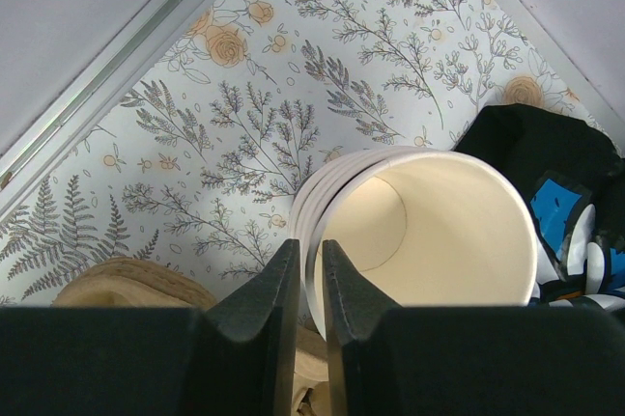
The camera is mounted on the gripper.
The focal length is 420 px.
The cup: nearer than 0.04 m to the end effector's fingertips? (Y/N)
N
